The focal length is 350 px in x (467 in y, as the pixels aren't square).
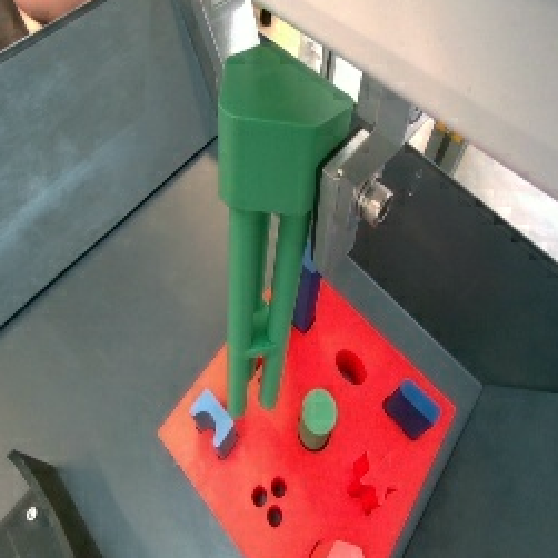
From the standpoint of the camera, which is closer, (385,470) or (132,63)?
(385,470)

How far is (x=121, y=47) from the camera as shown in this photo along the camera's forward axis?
20.11 inches

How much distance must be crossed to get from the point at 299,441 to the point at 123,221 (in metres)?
0.363

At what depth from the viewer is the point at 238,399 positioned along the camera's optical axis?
0.194 metres

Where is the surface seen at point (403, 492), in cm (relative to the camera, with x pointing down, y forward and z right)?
(16.0, 34.6, 12.4)

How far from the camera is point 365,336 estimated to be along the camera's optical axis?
411 millimetres

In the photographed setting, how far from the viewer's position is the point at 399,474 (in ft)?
1.161

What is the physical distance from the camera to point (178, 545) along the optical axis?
0.365m

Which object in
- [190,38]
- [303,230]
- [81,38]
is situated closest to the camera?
[303,230]

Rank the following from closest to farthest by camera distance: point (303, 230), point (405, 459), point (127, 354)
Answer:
point (303, 230)
point (405, 459)
point (127, 354)

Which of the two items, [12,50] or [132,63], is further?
[132,63]

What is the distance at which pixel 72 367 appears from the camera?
43.6 cm

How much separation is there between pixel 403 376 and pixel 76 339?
0.413 meters

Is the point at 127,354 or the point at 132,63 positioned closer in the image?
the point at 127,354

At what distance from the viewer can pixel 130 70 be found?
51.9 centimetres

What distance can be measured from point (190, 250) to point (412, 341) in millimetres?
326

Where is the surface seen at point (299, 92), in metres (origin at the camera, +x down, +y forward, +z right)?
(-0.050, 0.122, 0.007)

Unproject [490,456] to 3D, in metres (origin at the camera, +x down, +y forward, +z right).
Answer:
(0.146, 0.379, 0.231)

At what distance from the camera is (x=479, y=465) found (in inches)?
14.96

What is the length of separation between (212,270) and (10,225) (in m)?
0.268

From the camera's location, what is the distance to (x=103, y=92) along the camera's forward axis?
19.71 inches

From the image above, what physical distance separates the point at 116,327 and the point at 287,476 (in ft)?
0.888

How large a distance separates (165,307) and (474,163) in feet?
3.135
